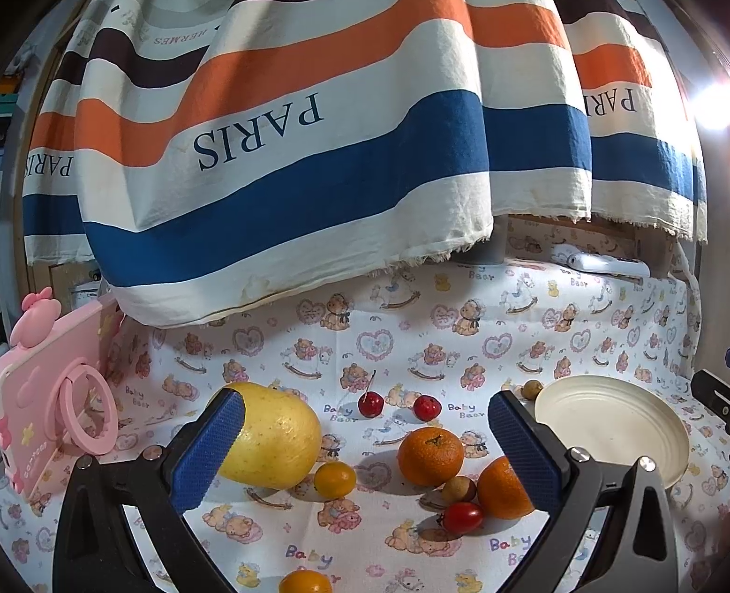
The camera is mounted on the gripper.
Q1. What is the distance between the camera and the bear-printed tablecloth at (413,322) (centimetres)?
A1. 28.0 cm or so.

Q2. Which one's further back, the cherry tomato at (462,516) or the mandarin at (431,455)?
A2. That's the mandarin.

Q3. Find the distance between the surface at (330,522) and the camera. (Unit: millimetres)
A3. The surface at (330,522) sits about 149 mm away.

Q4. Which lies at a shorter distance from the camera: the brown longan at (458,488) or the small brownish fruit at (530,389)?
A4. Should be the brown longan.

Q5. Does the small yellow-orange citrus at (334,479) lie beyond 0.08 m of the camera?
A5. yes

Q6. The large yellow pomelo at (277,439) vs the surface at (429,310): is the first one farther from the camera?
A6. no

